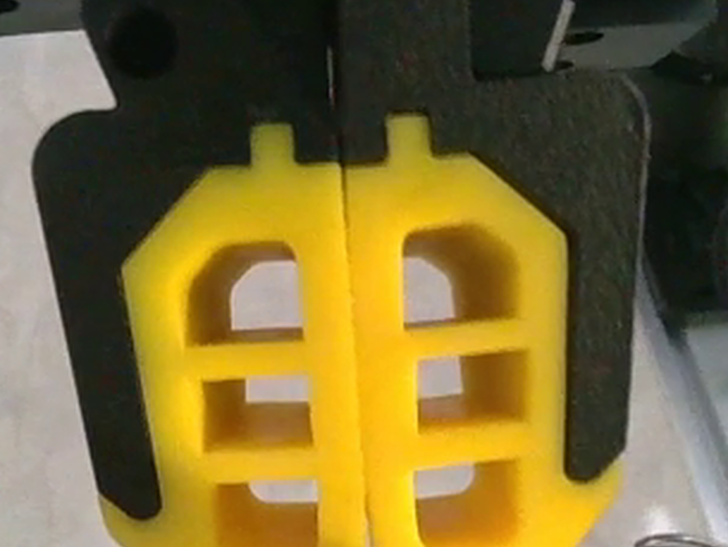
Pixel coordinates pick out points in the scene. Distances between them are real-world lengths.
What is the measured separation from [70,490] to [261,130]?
1.036ft

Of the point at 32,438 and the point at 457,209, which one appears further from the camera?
the point at 32,438

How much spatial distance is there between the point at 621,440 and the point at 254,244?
39 millimetres

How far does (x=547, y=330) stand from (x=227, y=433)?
1.22 inches

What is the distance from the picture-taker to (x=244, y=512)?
0.093 meters

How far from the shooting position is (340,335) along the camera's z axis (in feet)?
0.271

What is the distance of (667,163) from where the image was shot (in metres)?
0.414

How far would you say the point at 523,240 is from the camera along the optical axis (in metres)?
0.081

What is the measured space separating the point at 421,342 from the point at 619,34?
59 mm

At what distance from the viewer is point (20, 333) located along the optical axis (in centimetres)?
41.0

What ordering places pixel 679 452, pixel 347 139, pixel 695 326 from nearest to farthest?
1. pixel 347 139
2. pixel 679 452
3. pixel 695 326

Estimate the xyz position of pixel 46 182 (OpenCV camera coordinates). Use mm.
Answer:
(-27, -8, 78)

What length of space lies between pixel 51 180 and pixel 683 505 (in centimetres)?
31.3

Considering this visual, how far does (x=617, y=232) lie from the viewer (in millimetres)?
81

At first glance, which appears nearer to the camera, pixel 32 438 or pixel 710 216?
pixel 32 438

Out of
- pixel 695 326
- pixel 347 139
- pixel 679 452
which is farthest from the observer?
pixel 695 326

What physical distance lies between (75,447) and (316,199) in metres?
0.323

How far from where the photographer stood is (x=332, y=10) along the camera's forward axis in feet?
0.254

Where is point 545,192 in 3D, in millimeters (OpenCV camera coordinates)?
(15, -7, 79)

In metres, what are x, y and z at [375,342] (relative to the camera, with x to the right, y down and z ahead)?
(0.001, 0.006, 0.083)

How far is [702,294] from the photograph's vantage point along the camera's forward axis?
0.391 m

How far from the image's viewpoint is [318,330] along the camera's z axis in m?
0.082

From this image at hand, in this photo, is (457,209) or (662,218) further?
(662,218)
